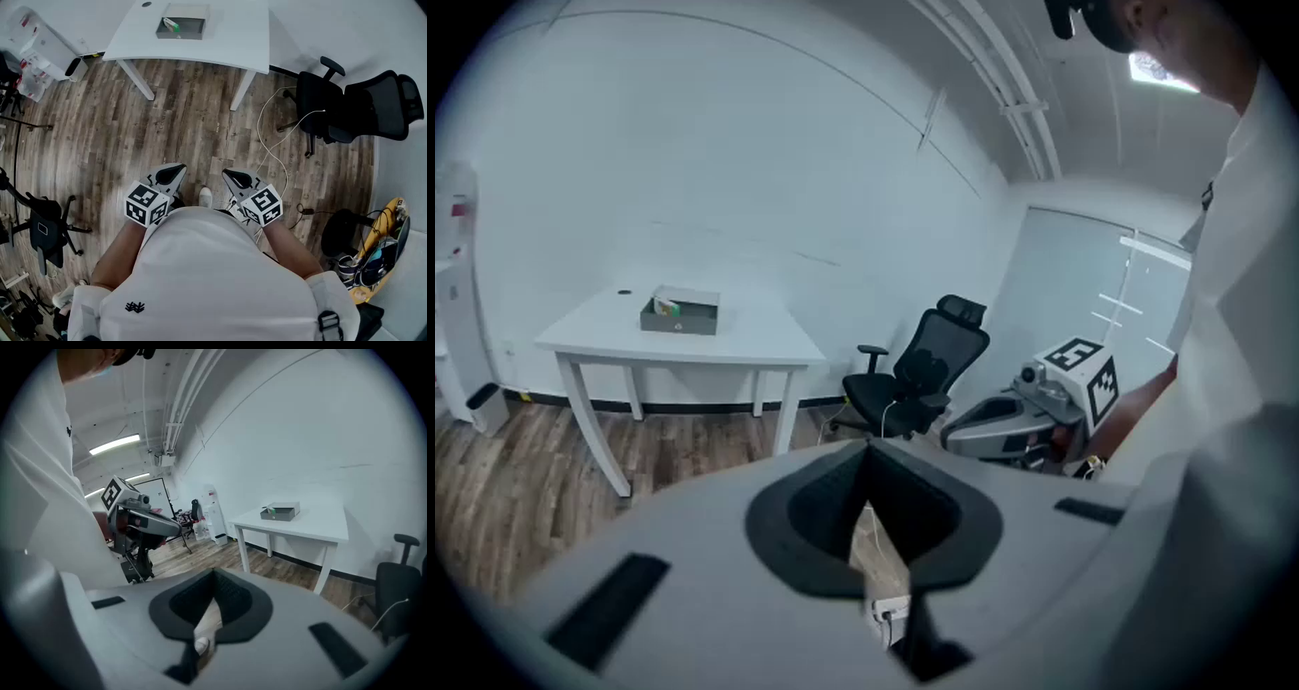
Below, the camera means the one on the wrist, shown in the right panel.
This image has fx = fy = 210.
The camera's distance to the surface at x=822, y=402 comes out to 1528mm.
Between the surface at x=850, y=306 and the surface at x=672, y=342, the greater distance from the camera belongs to the surface at x=850, y=306.
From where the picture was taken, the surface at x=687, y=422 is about 956mm away.
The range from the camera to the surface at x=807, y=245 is 992mm.
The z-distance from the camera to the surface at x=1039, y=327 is 1493mm.
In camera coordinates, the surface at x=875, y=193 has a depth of 1030mm.
